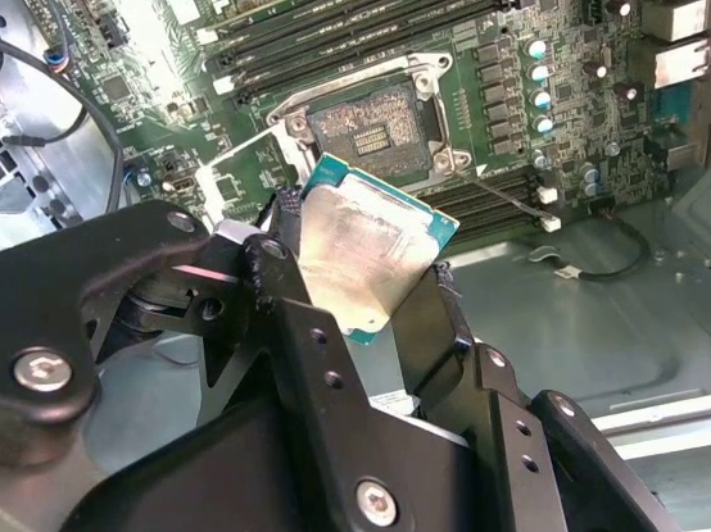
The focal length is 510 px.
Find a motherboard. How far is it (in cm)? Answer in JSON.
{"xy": [544, 91], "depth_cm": 26.3}
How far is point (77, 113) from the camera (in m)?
0.291
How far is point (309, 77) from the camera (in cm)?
26.6
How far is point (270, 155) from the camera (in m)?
0.293
